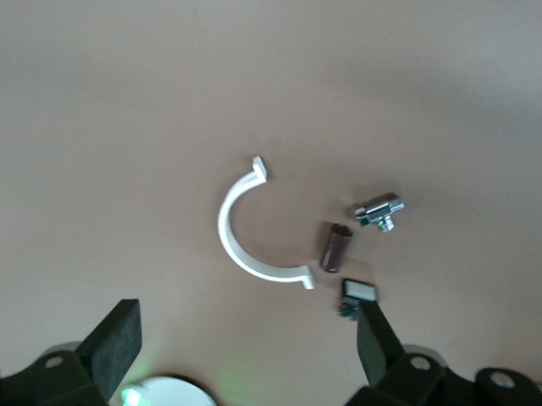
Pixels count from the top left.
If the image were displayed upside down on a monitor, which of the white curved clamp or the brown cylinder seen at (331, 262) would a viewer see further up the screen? the brown cylinder
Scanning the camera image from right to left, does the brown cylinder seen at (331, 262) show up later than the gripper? no
